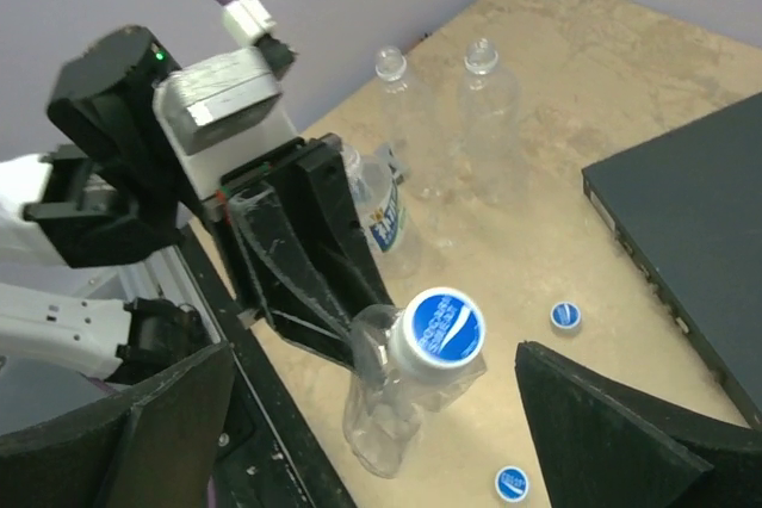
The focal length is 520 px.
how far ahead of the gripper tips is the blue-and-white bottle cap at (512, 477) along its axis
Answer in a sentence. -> Along the tool axis, the blue-and-white bottle cap at (512, 477) sits beyond the tool tip by 10.4 centimeters.
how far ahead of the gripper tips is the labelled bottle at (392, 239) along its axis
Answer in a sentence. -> Along the tool axis, the labelled bottle at (392, 239) sits beyond the tool tip by 31.5 centimeters.
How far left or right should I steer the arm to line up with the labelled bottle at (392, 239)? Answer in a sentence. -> For the fingers to line up with the labelled bottle at (392, 239), the hand should shift 1.8 centimeters right.
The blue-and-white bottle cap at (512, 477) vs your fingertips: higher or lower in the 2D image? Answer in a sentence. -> In the 2D image, the blue-and-white bottle cap at (512, 477) appears lower than the fingertips.
